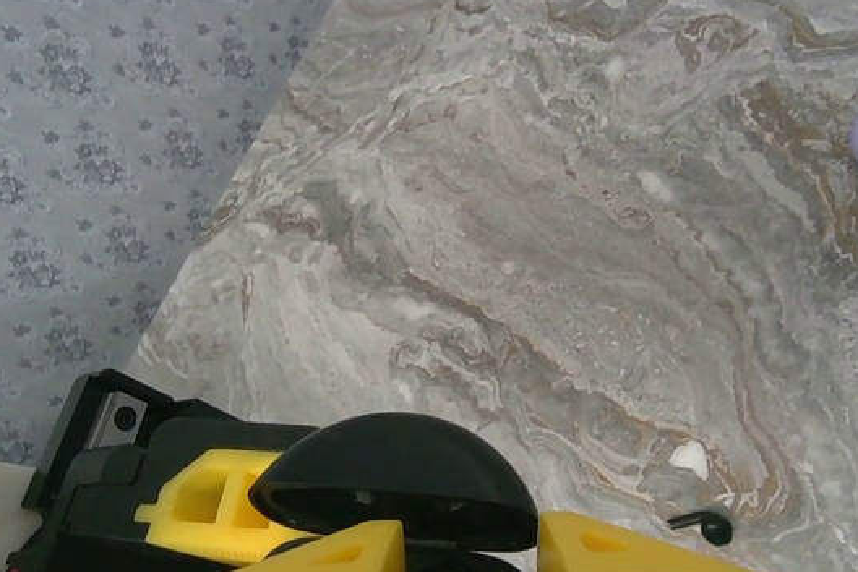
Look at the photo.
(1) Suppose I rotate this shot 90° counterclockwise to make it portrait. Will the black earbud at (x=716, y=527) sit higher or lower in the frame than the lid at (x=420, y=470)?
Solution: higher
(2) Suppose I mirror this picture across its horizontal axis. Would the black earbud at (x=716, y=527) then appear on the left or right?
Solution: right
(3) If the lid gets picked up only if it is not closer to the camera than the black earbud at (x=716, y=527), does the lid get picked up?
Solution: no
